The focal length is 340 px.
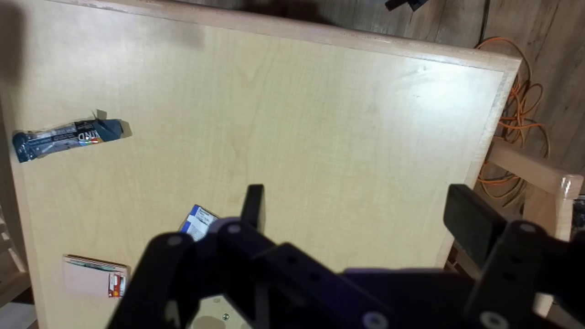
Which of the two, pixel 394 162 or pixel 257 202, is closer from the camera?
pixel 257 202

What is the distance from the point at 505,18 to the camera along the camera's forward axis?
3.716ft

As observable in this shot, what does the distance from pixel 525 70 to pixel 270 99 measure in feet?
3.713

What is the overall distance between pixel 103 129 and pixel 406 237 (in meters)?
0.522

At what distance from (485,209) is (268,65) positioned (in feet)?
1.321

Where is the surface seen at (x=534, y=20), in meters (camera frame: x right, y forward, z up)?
(0.809, 1.133, 0.489)

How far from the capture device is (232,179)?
0.547 meters

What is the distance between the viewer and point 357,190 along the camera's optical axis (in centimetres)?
55.2

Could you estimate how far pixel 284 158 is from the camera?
1.749ft

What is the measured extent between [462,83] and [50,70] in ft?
1.974

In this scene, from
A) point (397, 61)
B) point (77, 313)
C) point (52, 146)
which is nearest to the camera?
point (397, 61)

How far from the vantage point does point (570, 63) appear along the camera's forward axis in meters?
1.190

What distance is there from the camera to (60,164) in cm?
54.9

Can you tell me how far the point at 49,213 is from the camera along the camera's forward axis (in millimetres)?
581

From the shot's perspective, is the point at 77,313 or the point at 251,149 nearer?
the point at 251,149

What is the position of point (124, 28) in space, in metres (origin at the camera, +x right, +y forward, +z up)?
(-0.238, 0.469, 0.192)

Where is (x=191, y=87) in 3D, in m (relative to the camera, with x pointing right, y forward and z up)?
(-0.153, 0.496, 0.115)

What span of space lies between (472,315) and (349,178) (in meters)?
0.475

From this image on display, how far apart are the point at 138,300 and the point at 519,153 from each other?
571 mm

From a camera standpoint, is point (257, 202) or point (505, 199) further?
point (505, 199)

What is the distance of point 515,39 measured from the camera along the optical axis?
3.794ft

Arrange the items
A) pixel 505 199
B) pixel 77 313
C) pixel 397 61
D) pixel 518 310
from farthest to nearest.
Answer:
pixel 505 199 → pixel 77 313 → pixel 397 61 → pixel 518 310

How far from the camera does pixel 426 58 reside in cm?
47.6
